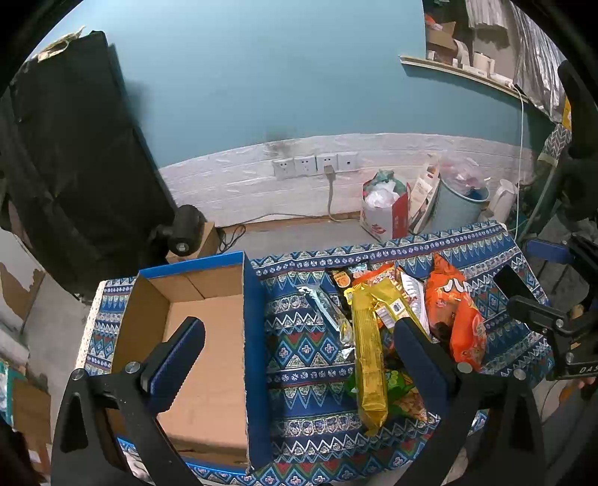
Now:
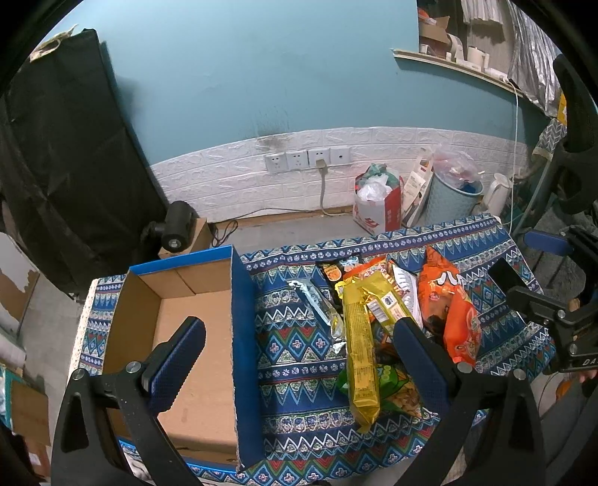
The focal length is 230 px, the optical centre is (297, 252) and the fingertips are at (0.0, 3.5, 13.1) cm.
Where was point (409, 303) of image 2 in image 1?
[416, 310]
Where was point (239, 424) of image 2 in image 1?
[249, 427]
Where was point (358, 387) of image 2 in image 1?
[367, 392]
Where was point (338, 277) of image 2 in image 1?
[347, 284]
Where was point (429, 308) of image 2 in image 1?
[436, 315]
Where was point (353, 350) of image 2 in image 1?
[362, 355]
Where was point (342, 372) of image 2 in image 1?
[351, 377]
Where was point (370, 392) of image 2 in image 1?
[378, 396]
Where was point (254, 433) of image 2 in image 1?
[262, 436]
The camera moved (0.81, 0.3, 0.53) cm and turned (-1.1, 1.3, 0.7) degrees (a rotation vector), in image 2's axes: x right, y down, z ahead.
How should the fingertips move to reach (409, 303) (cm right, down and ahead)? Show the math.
Same point in image 1: (416, 310)
Lens distortion: too large to triangulate
Depth by eye ≈ 31.3 cm
Right of the camera ≈ 16.9 cm
Down from the camera ≈ 7.8 cm
From the fingertips = (right, down, depth) - fingertips = (16.9, 7.8, 31.3) - (0.0, 3.5, 13.1) = (16.9, 4.3, 18.2) cm
Between the fingers? no
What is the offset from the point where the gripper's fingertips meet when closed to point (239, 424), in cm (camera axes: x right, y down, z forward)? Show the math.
Same point in image 1: (249, 427)
Lens distortion: too large to triangulate
Depth by eye ≈ 18.0 cm
Right of the camera ≈ -6.0 cm
Down from the camera ≈ 17.5 cm
From the fingertips = (right, down, depth) - fingertips = (-6.0, 17.5, 18.0) - (0.0, 3.5, 13.1) = (-6.0, 14.0, 4.9) cm
Between the fingers? no
